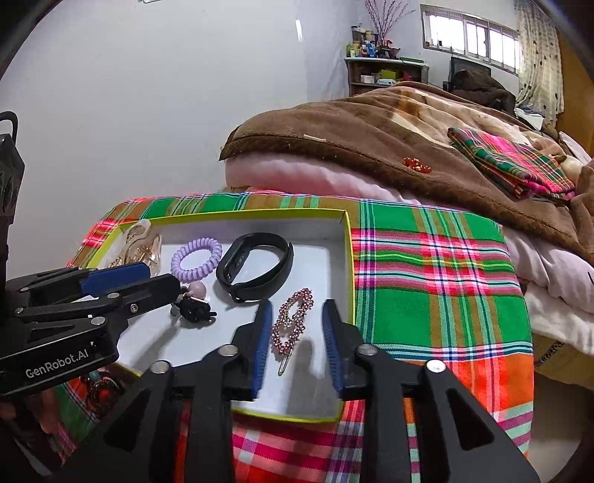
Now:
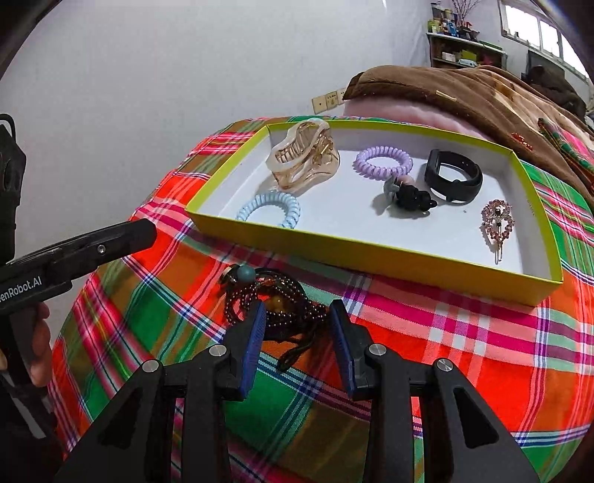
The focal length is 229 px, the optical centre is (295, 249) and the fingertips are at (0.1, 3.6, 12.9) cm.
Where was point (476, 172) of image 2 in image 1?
[284, 255]
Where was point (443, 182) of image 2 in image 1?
[228, 286]
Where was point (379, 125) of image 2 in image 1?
[194, 217]
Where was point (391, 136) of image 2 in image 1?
[207, 225]
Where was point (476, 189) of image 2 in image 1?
[274, 282]
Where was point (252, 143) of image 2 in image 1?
[108, 243]
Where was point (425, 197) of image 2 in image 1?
[200, 310]
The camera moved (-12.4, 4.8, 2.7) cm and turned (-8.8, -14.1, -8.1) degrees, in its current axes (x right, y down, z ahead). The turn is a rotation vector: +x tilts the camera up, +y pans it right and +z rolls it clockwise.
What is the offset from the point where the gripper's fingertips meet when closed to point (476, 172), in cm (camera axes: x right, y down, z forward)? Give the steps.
Same point in image 1: (284, 255)
Lens distortion: too large to triangulate
Depth ≈ 14.4 cm
Right of the camera ≈ 15.8 cm
Down from the camera ≈ -6.7 cm
From the fingertips = (right, down, depth) − fingertips = (15.8, -6.7, 14.4) − (0.1, 3.6, 12.9) = (15.7, -10.3, 1.5) cm
If I closed now, would that point be between the fingertips? no
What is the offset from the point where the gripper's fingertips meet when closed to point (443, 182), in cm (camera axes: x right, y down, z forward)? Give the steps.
Same point in image 1: (228, 286)
Lens distortion: too large to triangulate
Depth ≈ 14.3 cm
Right of the camera ≈ 11.4 cm
Down from the camera ≈ -5.2 cm
From the fingertips = (right, down, depth) − fingertips = (11.4, -5.2, 14.3) − (0.1, 3.6, 12.9) = (11.3, -8.8, 1.4) cm
If I closed now, would that point be between the fingertips? no
